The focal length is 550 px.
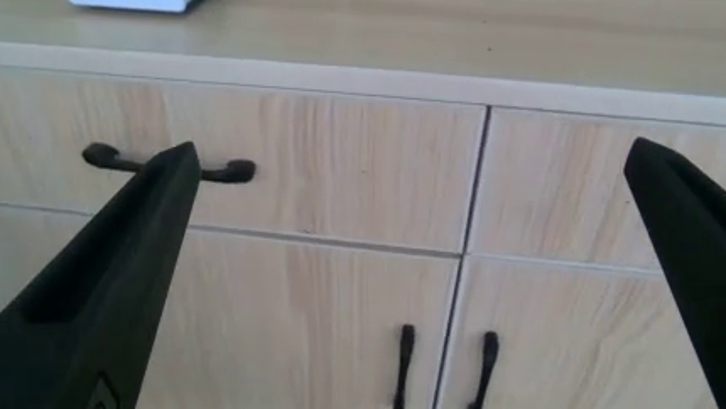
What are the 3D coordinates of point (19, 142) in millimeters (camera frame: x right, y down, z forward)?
(-269, -49, 437)

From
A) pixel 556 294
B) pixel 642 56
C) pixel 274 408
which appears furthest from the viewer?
pixel 274 408

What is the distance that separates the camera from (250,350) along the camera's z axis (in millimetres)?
573

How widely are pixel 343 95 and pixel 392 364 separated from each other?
0.31m

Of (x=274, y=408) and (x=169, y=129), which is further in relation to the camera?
(x=274, y=408)

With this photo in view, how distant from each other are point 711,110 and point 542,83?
113 millimetres

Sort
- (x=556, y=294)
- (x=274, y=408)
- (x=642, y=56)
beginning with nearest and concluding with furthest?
(x=642, y=56) < (x=556, y=294) < (x=274, y=408)

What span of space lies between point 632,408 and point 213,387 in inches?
17.95

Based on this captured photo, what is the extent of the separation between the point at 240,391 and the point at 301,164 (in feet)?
1.05

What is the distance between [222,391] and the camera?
24.37 inches

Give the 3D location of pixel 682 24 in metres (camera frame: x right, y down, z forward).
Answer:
(0.265, -0.149, 0.442)

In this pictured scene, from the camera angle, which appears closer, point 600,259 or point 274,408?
point 600,259

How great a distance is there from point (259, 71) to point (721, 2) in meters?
0.43

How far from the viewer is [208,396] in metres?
0.63

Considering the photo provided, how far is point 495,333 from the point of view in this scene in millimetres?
518

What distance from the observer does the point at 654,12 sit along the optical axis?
459mm

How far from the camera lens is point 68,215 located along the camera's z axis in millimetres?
485

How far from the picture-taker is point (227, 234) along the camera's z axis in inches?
18.73

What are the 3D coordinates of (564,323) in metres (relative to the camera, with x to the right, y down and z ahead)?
(0.187, 0.110, 0.510)

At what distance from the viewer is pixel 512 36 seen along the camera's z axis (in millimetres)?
408

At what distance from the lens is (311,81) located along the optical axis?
36.5 centimetres

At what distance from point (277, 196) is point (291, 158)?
0.135 ft
